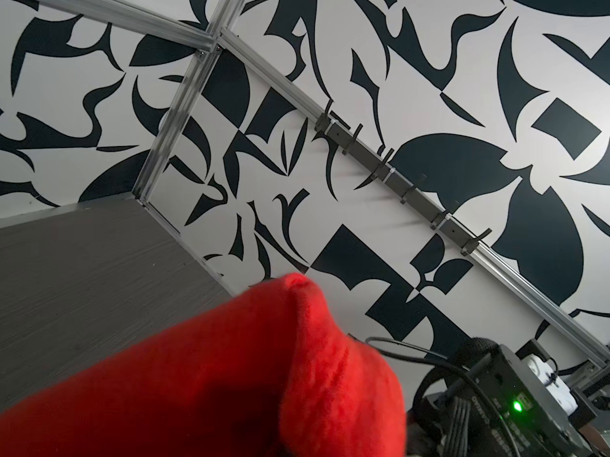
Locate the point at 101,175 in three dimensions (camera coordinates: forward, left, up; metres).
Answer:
(0.787, 0.460, 0.119)

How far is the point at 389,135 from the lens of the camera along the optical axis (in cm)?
65.2

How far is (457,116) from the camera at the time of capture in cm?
59.6

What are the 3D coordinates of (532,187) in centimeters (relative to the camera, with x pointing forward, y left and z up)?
(58.0, -43.5, 7.2)

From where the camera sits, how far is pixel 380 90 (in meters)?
0.637

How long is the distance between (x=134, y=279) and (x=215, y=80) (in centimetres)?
44.9

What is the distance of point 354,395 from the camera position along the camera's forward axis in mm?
77

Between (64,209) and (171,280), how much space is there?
0.266m

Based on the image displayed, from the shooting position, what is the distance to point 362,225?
0.728m

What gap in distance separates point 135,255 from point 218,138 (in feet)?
1.005

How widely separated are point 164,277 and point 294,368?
0.741 m

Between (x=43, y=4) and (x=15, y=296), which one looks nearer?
(x=43, y=4)

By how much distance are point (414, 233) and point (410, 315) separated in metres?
0.179

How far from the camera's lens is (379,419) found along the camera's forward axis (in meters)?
0.071

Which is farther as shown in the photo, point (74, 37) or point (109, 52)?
point (109, 52)

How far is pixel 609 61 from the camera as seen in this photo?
1.590ft

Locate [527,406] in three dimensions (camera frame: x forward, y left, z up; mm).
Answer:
(177, -121, -89)

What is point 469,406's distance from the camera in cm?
19.5

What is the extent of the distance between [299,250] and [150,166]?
17.31 inches

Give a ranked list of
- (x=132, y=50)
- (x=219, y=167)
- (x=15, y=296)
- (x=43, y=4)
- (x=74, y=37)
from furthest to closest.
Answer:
(x=219, y=167), (x=132, y=50), (x=15, y=296), (x=74, y=37), (x=43, y=4)

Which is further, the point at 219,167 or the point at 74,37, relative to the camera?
the point at 219,167

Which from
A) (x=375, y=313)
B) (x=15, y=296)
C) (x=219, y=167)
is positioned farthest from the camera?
(x=219, y=167)

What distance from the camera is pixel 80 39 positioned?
54.7cm
